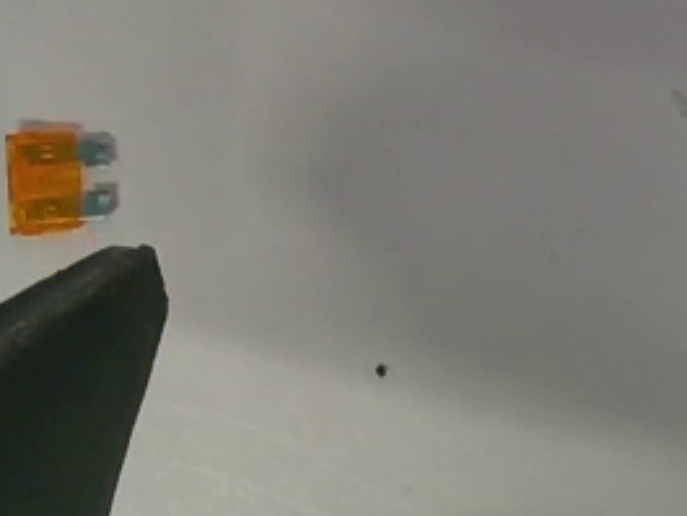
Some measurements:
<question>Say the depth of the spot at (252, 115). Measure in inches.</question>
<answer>7.3</answer>
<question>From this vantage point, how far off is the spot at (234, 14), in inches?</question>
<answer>7.3</answer>
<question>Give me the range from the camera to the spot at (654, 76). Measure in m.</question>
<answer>0.169</answer>
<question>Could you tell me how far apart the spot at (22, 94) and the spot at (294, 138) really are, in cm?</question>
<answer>5.2</answer>
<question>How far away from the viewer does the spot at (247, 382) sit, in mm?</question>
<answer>188</answer>
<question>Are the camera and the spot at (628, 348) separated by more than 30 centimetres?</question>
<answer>No</answer>
